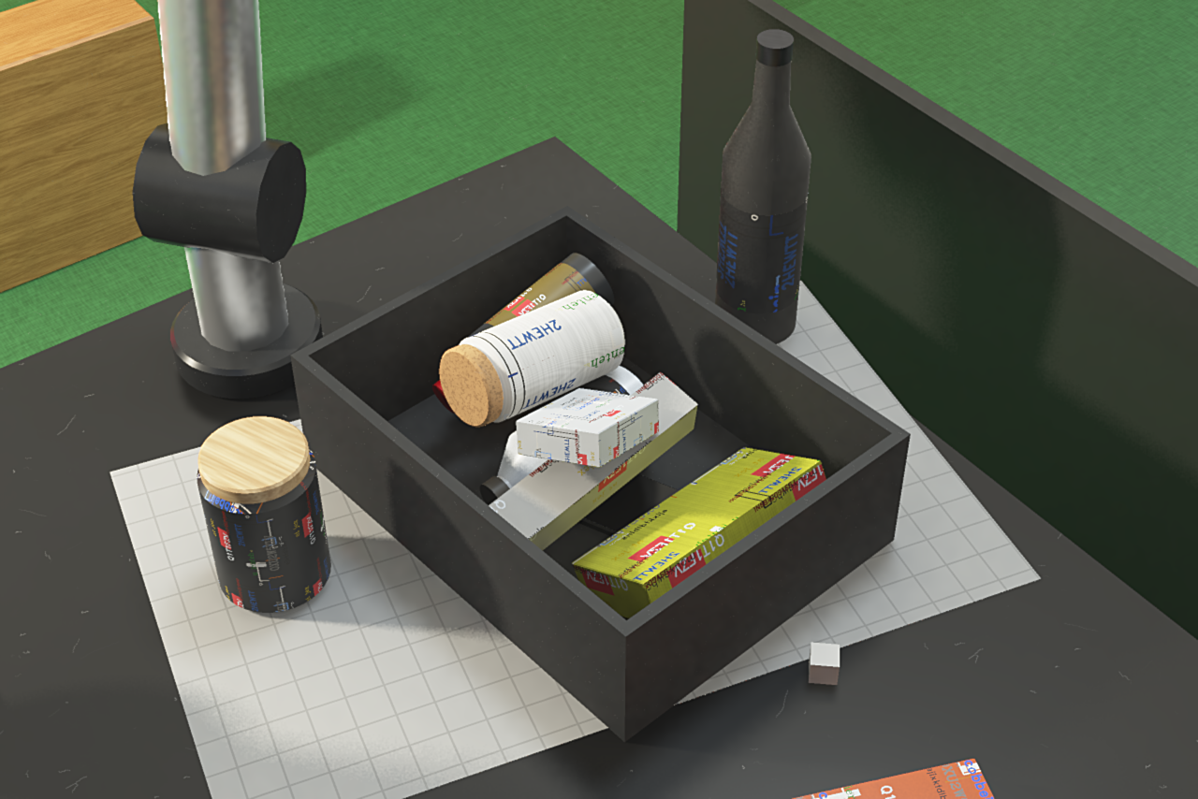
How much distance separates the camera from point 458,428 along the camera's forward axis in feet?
5.131

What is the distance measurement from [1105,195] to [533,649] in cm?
183.2

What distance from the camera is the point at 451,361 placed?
1407 mm

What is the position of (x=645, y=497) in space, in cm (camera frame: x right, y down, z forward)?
(3.8, 8.1, 149.0)

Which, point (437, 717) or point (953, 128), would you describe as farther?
point (953, 128)

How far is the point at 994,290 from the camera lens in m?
1.700

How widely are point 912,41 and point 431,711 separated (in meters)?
2.203

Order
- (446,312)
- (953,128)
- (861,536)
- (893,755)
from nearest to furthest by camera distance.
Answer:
(893,755), (861,536), (446,312), (953,128)

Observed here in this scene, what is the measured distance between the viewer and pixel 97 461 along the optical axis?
1.540m

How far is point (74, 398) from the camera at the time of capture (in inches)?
62.96

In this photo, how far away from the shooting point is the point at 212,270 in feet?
5.022

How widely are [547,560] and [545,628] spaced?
0.068 meters

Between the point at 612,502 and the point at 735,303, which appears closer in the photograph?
the point at 612,502

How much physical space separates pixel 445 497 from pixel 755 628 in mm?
257

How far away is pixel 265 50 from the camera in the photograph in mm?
3225

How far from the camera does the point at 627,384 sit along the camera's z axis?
1.478 metres

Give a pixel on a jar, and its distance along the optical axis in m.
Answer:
[264, 514], 1.332 m

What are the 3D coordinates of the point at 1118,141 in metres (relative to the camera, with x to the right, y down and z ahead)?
(0.870, -0.431, 3.006)
